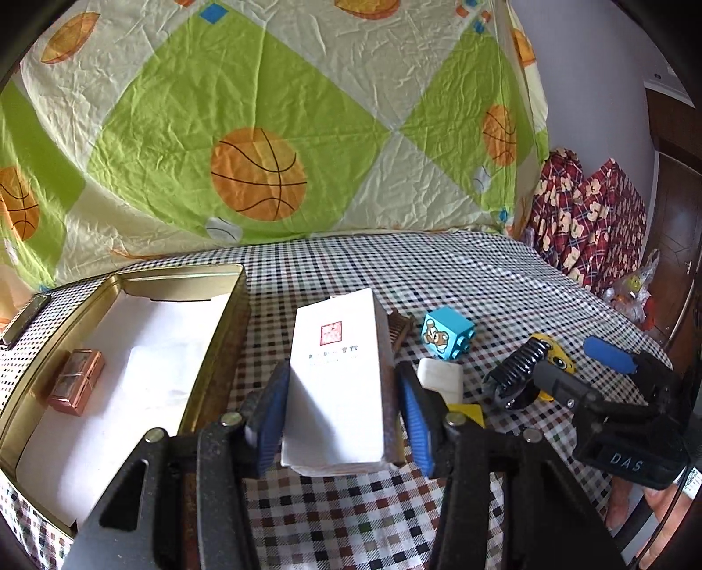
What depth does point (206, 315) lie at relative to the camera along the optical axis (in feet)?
0.868

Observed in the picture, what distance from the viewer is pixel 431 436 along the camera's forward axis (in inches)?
2.76

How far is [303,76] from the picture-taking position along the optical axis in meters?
0.308

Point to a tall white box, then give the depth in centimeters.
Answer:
(338, 382), 9.9 centimeters

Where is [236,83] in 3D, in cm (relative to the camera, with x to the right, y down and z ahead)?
(-16.0, -32.4, 27.9)

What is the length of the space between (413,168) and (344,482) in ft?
1.648

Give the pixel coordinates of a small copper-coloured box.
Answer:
(77, 382)

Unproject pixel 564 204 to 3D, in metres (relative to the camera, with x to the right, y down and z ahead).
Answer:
(0.676, -0.291, 0.575)

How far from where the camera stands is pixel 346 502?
0.123m

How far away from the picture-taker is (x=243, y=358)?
0.735 ft

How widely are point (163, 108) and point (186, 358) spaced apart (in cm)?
36.4

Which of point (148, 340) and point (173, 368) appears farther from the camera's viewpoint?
point (148, 340)

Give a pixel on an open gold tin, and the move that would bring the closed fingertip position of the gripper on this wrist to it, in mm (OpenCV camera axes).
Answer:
(220, 347), offset (-88, -1, 45)

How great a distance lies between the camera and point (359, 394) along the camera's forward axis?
3.65 inches

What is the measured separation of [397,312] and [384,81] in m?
0.404

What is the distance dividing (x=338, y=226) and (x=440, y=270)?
0.199 metres

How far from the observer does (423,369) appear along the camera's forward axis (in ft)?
0.638

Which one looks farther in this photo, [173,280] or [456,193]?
[456,193]

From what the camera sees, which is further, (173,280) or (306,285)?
(306,285)

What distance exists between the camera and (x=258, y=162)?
363 mm
